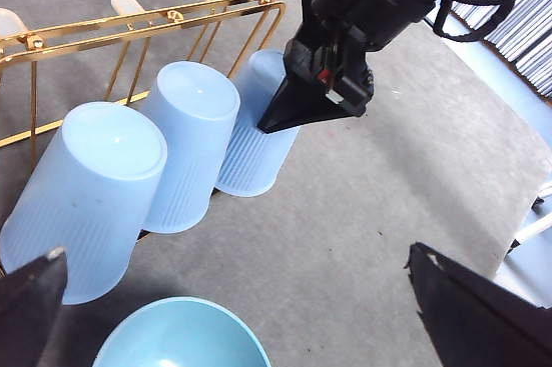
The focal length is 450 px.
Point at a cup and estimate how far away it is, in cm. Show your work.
Location: (85, 199)
Edges: (34, 171), (140, 229)
Apparent size = √((140 − 34)² + (229 − 171)²) = 121 px
Physical size ≈ 6.4 cm
Distance from the camera = focal length × physical size ÷ apparent size = 450 × 6.4 ÷ 121 = 23.8 cm
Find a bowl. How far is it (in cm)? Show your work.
Location: (181, 342)
Edges: (104, 343), (259, 343)
Apparent size = 259 − 104 = 155 px
Physical size ≈ 10.2 cm
Distance from the camera = focal length × physical size ÷ apparent size = 450 × 10.2 ÷ 155 = 29.6 cm
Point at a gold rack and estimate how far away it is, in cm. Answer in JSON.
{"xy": [29, 47], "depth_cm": 21.5}
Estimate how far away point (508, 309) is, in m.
0.085
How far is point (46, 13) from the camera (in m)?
0.477
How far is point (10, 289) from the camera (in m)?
0.098
